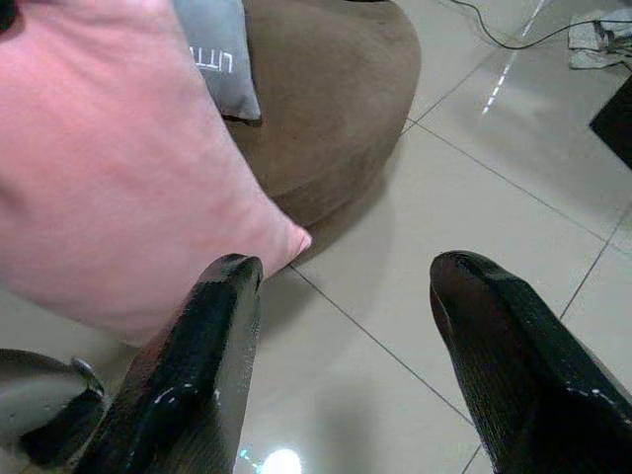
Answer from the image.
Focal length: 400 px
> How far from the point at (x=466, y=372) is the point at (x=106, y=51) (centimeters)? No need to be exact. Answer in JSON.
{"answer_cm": 28}
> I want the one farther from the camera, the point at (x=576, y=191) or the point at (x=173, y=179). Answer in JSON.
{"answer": "point at (x=576, y=191)"}
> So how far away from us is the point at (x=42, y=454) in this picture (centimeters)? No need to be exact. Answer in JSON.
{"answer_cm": 46}
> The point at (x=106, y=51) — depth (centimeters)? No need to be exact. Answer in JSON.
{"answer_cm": 26}
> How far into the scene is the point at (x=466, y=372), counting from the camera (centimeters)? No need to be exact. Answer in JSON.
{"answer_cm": 9}
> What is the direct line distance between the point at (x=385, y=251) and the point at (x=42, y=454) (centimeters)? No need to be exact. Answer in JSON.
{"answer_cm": 69}
